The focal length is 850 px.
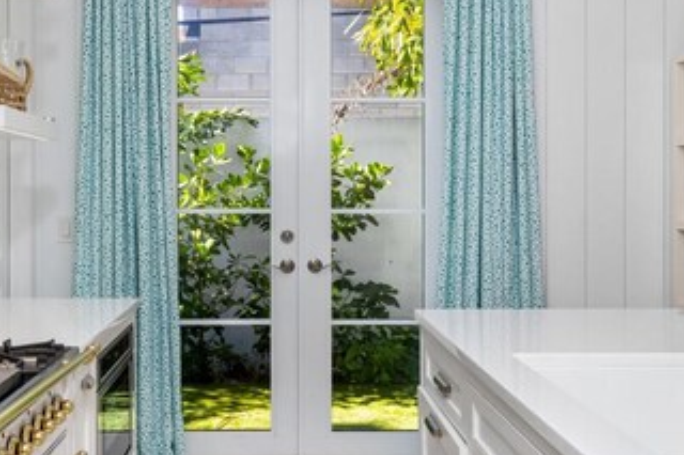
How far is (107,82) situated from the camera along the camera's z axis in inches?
138

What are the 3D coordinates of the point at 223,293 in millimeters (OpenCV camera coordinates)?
(-540, 298, 3834)

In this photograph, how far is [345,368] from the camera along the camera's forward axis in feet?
12.8

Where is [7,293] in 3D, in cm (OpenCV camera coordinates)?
(-146, 29, 362)

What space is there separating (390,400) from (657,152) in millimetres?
1592

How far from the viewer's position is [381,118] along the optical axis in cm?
384

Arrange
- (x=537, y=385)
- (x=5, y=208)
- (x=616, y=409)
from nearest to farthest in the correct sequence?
(x=537, y=385)
(x=616, y=409)
(x=5, y=208)

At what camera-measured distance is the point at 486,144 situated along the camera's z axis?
143 inches

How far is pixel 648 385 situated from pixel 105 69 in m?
2.53

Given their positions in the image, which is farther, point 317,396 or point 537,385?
point 317,396

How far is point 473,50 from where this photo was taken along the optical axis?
11.9ft

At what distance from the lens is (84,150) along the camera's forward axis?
350 centimetres

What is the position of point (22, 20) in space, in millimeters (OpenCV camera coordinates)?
(-1367, -888, 3528)

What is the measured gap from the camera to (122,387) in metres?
2.58

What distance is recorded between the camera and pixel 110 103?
3505 mm

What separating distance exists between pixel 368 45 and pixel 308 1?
335 millimetres

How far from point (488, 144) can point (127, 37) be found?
5.21ft

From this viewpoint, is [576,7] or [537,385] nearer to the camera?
[537,385]

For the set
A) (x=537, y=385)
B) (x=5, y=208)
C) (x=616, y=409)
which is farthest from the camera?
(x=5, y=208)

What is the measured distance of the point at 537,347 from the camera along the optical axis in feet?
6.32

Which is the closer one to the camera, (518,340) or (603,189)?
(518,340)

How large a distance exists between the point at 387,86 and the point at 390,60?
0.38ft

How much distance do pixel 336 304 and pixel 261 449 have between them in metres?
0.73
